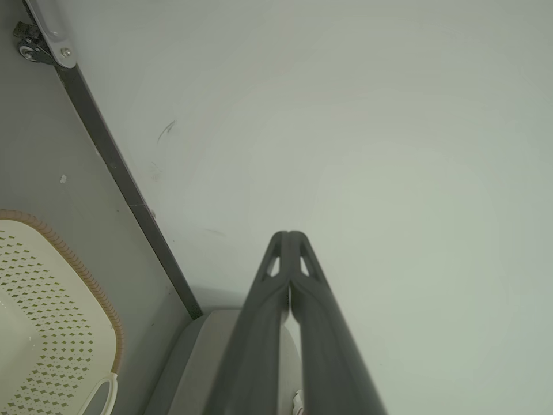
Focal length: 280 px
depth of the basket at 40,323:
44.1 cm
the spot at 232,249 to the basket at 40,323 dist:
38.7 cm
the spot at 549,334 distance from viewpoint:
72.7 cm
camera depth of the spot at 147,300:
72.7 cm
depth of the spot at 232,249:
72.7 cm
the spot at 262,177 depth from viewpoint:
60.4 cm
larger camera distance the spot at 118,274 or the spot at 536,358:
the spot at 536,358
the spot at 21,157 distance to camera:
46.7 cm
